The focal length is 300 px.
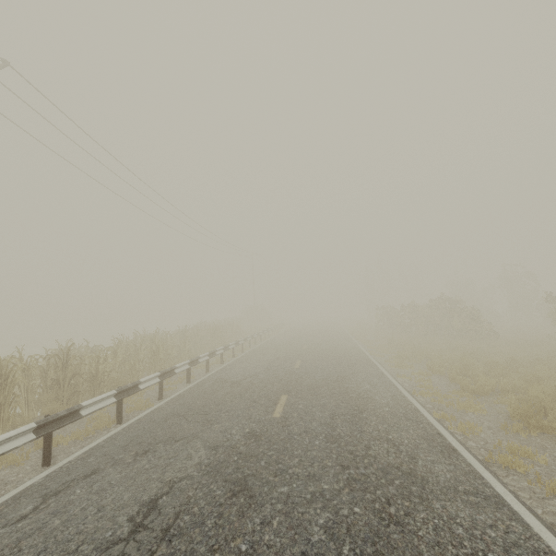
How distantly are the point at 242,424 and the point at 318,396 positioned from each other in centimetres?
284

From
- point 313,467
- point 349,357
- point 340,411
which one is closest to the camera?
point 313,467

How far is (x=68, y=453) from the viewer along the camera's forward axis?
237 inches

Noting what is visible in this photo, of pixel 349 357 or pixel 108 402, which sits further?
pixel 349 357

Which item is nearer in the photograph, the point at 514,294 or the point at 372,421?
the point at 372,421

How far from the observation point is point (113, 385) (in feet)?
32.5

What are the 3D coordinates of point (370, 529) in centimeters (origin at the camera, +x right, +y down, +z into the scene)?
(107, 295, 351)

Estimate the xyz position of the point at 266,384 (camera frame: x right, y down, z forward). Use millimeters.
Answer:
(-387, 3665, 10079)

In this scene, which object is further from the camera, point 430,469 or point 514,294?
point 514,294

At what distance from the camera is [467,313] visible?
823 inches

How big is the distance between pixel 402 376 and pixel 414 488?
311 inches

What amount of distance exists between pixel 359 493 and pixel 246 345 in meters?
19.9

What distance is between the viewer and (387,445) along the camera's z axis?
5.64 metres

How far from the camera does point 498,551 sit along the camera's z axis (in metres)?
3.25

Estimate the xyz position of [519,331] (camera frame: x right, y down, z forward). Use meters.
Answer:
(18.94, 4.26, 23.64)

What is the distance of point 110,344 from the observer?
30859mm

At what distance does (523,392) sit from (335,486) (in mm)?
8674

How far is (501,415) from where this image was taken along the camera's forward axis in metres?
7.69

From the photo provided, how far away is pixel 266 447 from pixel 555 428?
6.28 meters

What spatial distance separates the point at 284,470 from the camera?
4751mm

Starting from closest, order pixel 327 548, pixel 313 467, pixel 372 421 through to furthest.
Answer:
pixel 327 548, pixel 313 467, pixel 372 421

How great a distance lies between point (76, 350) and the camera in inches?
478
